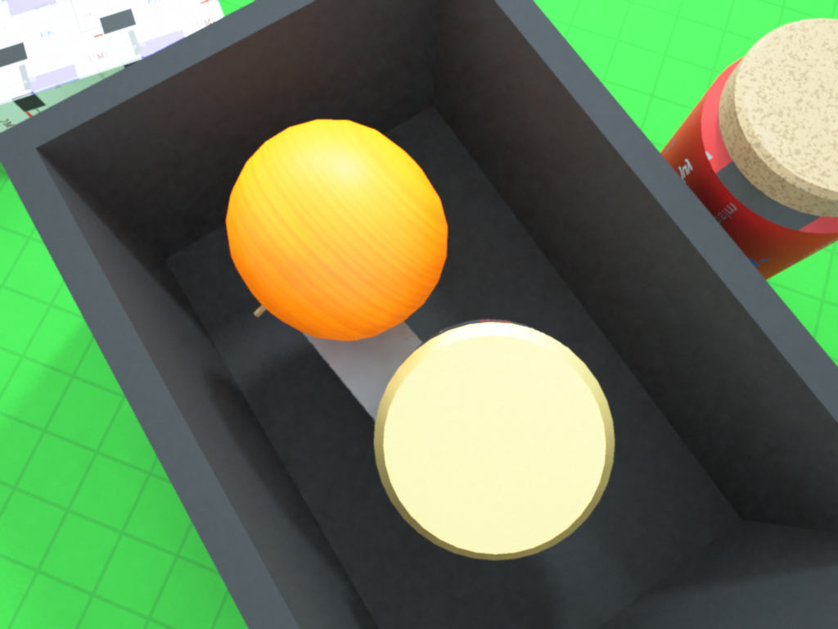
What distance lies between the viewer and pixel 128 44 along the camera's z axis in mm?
324

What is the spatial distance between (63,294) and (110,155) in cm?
12.3

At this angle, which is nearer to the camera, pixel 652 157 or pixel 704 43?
pixel 652 157

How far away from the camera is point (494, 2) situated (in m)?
0.237

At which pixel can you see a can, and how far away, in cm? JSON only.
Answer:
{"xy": [493, 440], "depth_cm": 21.3}

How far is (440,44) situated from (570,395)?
0.190m

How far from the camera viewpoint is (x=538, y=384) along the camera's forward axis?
0.211 meters

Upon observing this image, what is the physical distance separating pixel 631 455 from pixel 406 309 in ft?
0.517

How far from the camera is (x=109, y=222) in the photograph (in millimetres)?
259

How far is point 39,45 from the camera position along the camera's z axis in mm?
323

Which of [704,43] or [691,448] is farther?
[704,43]

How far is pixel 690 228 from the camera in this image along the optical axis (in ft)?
0.697

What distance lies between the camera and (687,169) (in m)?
0.232

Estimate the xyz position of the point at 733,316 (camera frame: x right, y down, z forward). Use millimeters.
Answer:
(110, 1, 213)

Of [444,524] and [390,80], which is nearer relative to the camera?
[444,524]

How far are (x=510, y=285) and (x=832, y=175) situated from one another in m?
0.161

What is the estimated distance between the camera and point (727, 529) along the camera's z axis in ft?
0.980

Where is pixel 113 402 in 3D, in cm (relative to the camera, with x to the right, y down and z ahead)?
(-15.8, 4.5, 31.6)
